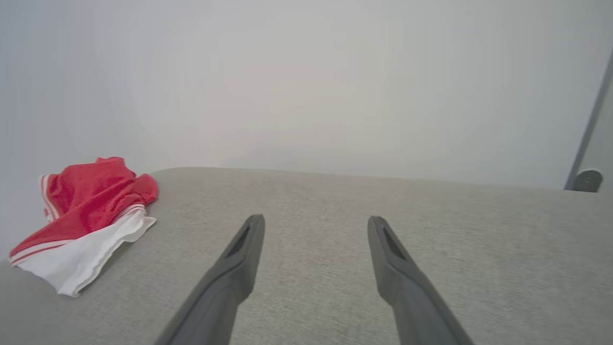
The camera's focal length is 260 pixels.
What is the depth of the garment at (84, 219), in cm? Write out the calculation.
True span ≈ 20.1 cm
Opposite edges: (48, 281), (121, 159)
Span in the image = sqrt((121 - 48)^2 + (281 - 159)^2) = 142 px
Depth = focal length * true span / span in the image = 260 * 20.1 / 142 = 36.8 cm
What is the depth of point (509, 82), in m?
0.432
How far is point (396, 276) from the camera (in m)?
0.078
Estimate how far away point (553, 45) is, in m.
0.382
